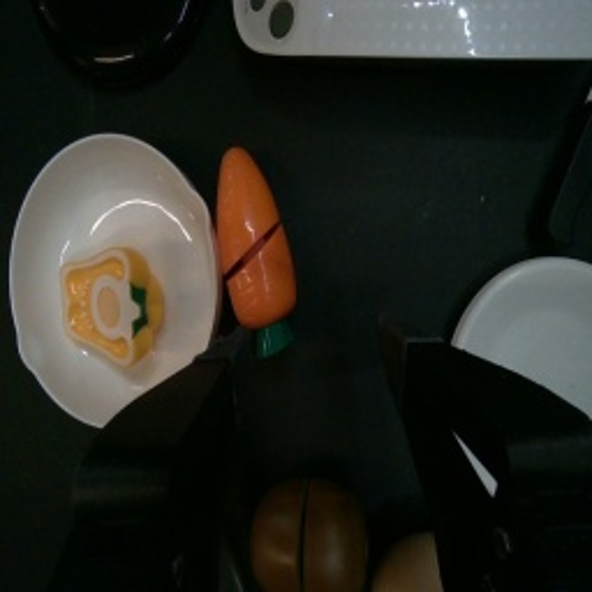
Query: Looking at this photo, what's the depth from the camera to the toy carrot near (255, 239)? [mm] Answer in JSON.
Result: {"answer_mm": 176}
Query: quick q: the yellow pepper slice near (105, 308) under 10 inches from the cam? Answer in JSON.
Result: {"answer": true}
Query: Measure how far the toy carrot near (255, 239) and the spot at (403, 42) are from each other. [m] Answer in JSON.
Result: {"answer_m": 0.100}
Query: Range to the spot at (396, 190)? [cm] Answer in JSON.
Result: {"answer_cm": 20.6}
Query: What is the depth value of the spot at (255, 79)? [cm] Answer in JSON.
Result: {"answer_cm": 21.4}
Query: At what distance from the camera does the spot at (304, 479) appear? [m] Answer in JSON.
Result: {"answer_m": 0.196}
